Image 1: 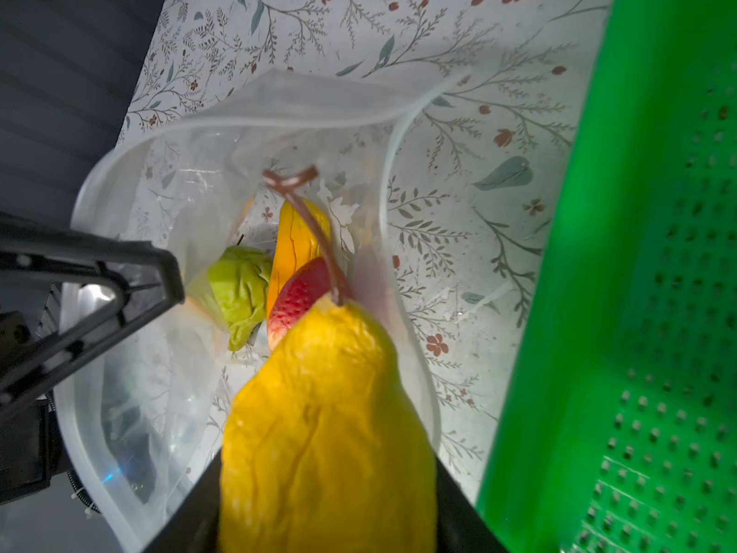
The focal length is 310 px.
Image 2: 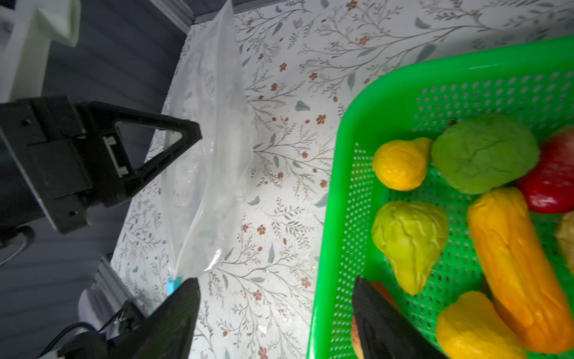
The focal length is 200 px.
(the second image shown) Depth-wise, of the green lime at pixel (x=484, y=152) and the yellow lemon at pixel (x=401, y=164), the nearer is the green lime.
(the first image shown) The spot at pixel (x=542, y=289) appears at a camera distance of 11.5 cm.
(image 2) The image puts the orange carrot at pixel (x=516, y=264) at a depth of 16.5 cm.
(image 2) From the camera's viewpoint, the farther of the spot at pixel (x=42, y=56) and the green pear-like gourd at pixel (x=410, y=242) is the green pear-like gourd at pixel (x=410, y=242).
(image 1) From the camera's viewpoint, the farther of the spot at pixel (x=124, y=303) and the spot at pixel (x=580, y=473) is the spot at pixel (x=580, y=473).
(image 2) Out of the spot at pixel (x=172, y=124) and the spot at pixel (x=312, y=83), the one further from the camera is the spot at pixel (x=312, y=83).
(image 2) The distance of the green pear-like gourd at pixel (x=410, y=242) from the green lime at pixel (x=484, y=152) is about 9.3 cm.
